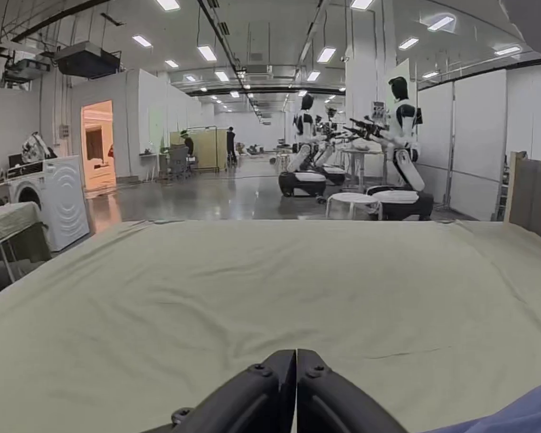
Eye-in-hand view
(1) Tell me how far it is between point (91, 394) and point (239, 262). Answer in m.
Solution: 0.5 meters
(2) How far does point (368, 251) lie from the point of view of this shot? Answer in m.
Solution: 0.8 meters
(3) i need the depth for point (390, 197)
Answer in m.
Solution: 2.5 meters
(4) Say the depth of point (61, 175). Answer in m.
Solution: 2.1 meters
